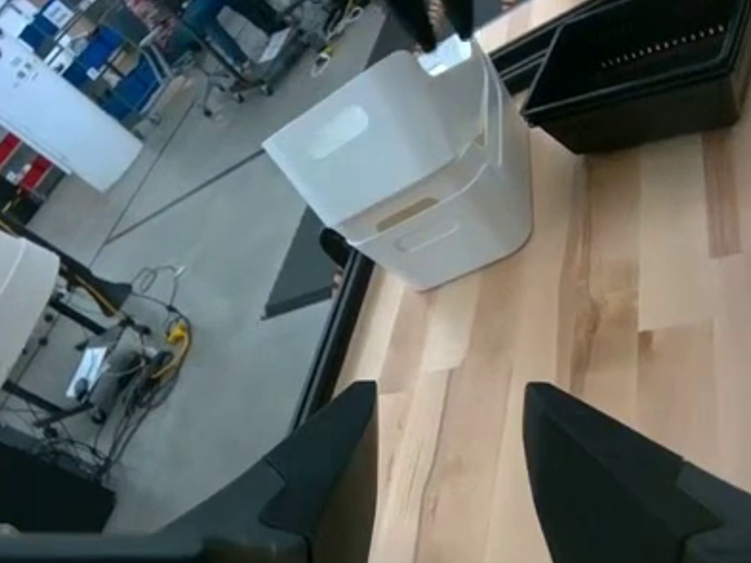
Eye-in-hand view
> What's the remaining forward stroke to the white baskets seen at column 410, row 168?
351 millimeters.
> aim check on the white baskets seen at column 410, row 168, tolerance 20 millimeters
Yes.
